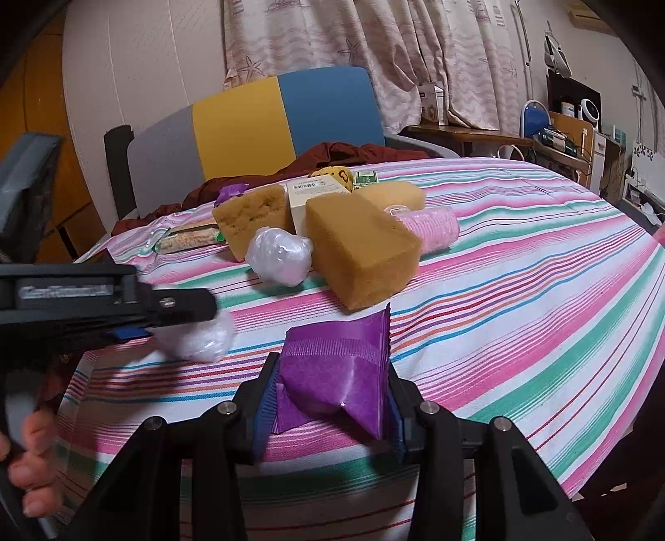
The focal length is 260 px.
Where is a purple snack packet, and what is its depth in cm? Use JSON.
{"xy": [333, 365], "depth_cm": 9.6}
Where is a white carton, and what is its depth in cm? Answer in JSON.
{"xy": [301, 190], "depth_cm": 22.7}
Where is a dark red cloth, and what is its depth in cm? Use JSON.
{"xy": [324, 155], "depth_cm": 60.7}
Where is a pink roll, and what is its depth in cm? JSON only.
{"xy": [435, 224], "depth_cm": 18.2}
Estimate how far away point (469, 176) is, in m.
0.363
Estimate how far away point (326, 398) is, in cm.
8.9
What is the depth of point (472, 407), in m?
0.097
